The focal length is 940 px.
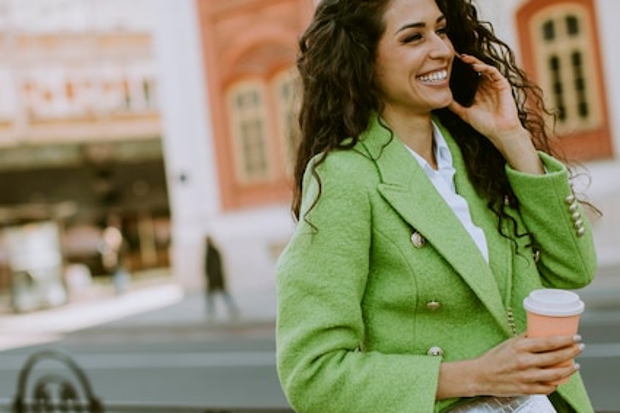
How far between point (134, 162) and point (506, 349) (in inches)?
1461

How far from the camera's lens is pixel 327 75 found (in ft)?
6.86

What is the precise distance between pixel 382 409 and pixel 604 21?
17.4 meters

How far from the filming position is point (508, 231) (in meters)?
2.15

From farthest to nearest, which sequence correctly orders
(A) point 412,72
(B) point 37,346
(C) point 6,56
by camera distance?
(C) point 6,56
(B) point 37,346
(A) point 412,72

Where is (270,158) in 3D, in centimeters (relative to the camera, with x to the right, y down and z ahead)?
(-94, -115, 2238)

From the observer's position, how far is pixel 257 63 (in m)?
22.3

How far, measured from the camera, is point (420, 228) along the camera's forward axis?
6.35ft

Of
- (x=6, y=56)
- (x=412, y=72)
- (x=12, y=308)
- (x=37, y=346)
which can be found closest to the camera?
(x=412, y=72)

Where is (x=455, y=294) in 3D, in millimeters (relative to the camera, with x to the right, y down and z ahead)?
(302, 182, 1946)

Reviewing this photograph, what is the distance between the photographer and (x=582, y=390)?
6.96 feet

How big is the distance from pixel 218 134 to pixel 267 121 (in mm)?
1462

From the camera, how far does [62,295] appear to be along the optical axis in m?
28.6

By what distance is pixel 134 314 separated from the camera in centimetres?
2238

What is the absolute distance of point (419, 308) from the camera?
195cm

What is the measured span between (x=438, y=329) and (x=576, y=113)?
1739 centimetres

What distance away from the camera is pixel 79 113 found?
1461 inches

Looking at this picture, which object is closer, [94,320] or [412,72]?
[412,72]

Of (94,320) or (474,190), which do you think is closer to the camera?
(474,190)

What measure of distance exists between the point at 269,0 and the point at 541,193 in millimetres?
20459

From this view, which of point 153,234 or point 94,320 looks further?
point 153,234

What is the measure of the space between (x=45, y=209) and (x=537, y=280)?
92.3 feet

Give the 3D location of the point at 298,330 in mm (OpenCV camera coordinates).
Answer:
(-23, 248, 1869)
